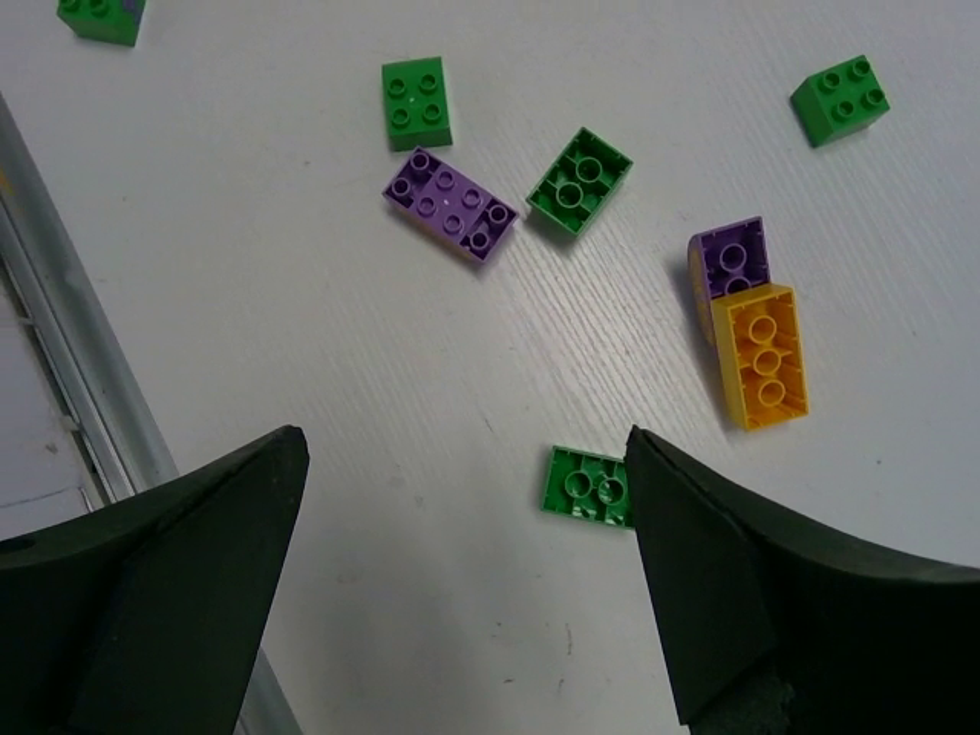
1. In standard image coordinates, is the x value of the orange-yellow lego at [757, 329] greater than half the image width?
(A) yes
(B) no
(A) yes
2. If the picture were reflected across its vertical centre line, is the purple lego at [457, 210] then to the right or left of the orange-yellow lego at [757, 329]?
(A) right
(B) left
(A) right
3. The arm sets a ruler down so it separates the green lego at [838, 100] from the purple lego at [457, 210]. Which side of the ruler is the purple lego at [457, 210] on in the image, left or right?
(A) left
(B) right
(A) left
4. Looking through the camera, which side of the green brick at [414, 84] does the green lego at [838, 100] not sit on, right or left?
(A) left
(B) right
(A) left
5. Suppose you tipped the photo onto its side so its top edge faced right. Which of the orange-yellow lego at [757, 329] or the green lego at [838, 100] would sit nearer the right edge?
(A) the green lego
(B) the orange-yellow lego
(A) the green lego
